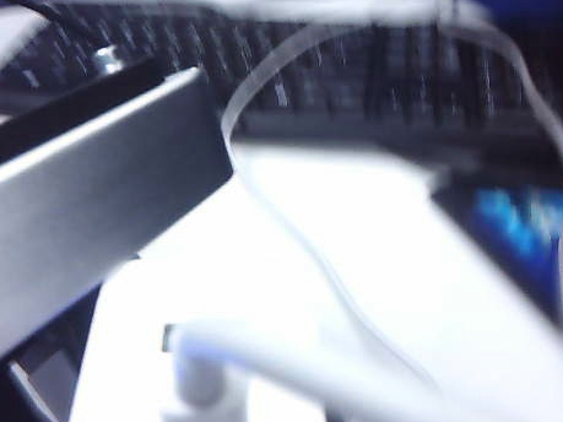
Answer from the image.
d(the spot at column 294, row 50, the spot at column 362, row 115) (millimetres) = 98
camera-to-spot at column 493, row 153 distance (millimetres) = 366
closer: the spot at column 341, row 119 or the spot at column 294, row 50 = spot at column 341, row 119
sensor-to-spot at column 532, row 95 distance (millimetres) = 394
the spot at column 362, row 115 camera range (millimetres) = 376
